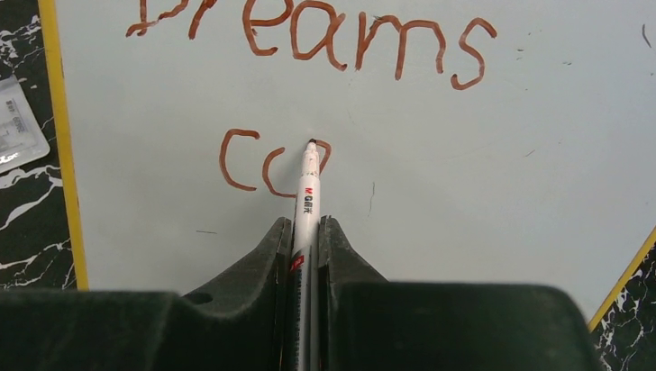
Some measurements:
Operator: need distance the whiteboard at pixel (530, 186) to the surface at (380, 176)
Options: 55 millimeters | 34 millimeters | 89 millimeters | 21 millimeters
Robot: 89 millimeters
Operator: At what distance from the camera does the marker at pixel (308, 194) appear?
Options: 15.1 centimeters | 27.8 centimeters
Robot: 15.1 centimeters
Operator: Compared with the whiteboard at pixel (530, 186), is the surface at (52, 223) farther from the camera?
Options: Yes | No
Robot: Yes
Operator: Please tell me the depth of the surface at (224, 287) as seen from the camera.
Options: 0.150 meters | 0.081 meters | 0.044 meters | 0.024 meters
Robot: 0.081 meters
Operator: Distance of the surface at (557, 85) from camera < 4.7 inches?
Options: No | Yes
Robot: No
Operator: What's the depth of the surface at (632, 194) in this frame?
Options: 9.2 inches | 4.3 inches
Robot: 9.2 inches
